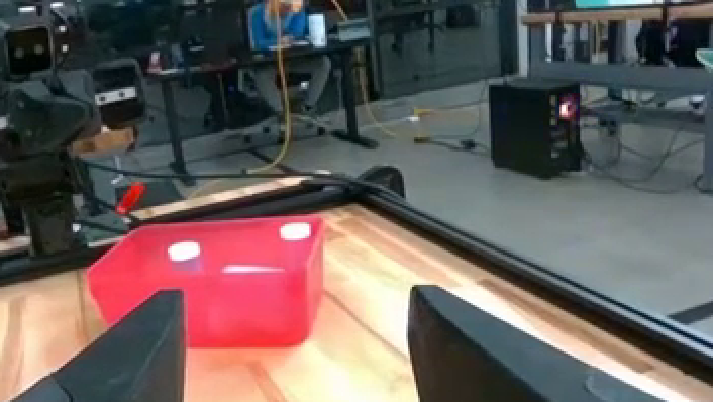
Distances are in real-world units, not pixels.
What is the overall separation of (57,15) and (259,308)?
0.316 m

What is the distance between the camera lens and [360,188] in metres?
0.832

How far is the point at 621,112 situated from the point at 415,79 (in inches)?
79.30

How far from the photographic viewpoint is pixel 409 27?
17.788 feet

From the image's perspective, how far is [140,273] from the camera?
0.575m

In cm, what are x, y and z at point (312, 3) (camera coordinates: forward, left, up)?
(495.6, 34.9, 147.9)

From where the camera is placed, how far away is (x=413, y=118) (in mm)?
5267

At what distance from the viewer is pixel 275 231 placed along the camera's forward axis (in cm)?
59.5

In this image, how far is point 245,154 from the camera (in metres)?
4.450

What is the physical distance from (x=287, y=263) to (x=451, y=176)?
3.314 metres

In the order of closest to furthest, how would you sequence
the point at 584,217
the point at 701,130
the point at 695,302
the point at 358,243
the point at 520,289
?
the point at 520,289 → the point at 358,243 → the point at 695,302 → the point at 584,217 → the point at 701,130

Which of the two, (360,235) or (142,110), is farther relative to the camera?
(360,235)

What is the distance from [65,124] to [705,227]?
111.40 inches

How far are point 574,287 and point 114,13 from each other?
183.61 inches

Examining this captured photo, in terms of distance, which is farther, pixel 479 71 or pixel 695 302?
pixel 479 71

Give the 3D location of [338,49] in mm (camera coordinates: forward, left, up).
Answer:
(4361, 136, 990)

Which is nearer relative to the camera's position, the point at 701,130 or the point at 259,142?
the point at 701,130

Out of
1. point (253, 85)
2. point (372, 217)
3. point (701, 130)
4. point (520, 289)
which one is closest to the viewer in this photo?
point (520, 289)

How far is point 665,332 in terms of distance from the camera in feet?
1.515

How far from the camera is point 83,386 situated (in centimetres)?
6.9

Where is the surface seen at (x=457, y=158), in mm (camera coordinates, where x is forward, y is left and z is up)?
(4201, -593, 261)

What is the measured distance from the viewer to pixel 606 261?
2.628m

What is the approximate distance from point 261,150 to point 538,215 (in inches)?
81.64
